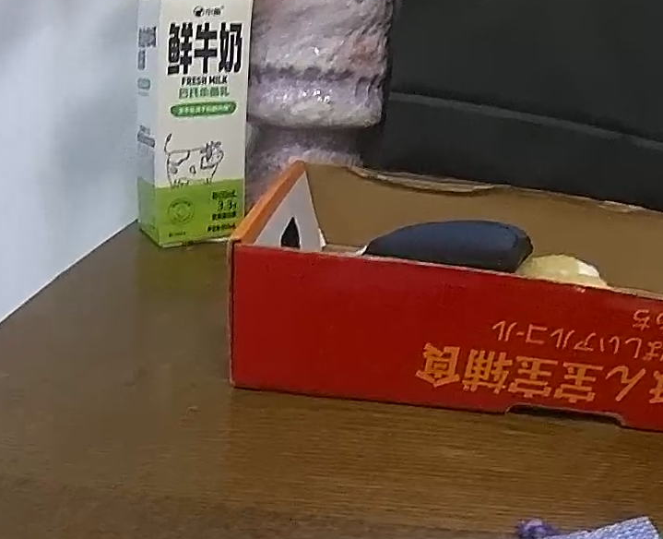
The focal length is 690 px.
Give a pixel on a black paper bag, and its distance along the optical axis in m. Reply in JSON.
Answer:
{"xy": [550, 42], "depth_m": 0.513}

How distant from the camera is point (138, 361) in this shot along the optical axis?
1.143 feet

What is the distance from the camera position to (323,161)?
56.6cm

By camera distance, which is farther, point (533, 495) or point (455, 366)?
point (455, 366)

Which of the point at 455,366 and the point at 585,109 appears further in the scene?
the point at 585,109

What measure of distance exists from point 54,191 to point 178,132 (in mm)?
281

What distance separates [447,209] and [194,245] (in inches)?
7.79

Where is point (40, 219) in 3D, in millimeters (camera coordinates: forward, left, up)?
(729, 326, 68)

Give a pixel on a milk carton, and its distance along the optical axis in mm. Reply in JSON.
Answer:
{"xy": [195, 107], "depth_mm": 508}

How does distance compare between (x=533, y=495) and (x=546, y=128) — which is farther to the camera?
(x=546, y=128)

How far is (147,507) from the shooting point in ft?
0.78

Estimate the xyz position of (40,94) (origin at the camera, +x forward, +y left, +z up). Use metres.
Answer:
(0.686, 0.313, 0.201)

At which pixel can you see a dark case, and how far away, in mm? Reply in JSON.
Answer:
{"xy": [452, 245], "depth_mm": 322}

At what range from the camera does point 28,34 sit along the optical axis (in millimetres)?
667

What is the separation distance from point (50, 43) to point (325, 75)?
0.34 m

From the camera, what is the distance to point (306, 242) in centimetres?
47.3

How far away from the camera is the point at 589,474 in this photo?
27.1 cm

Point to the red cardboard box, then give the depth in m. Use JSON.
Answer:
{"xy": [532, 354], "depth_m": 0.301}

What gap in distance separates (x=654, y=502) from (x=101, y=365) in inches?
10.74

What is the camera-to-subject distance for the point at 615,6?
1.617 feet

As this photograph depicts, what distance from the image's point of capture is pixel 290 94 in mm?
530
